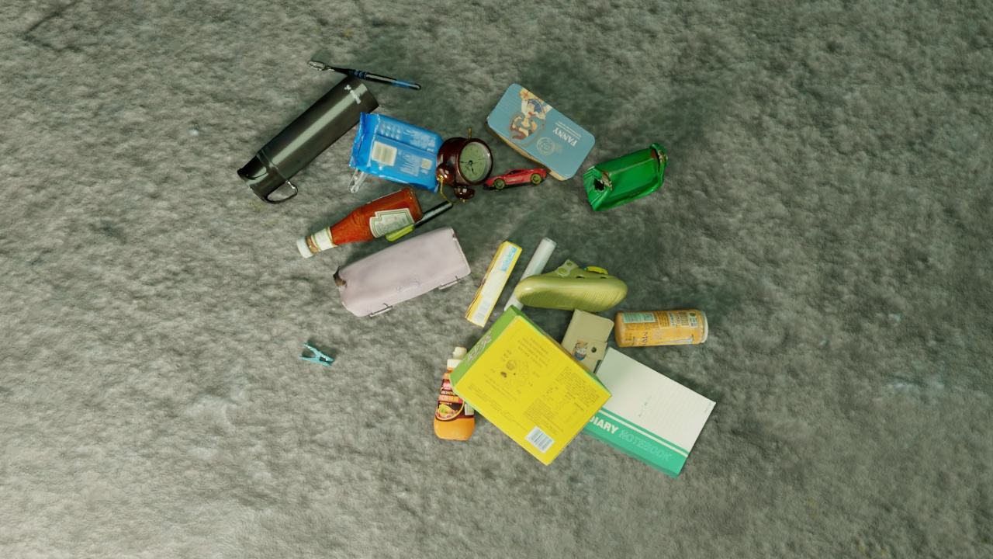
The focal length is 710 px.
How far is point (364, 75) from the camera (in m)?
1.165
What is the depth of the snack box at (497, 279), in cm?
115.1
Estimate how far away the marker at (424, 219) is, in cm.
117.8
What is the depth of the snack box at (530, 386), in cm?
112.0
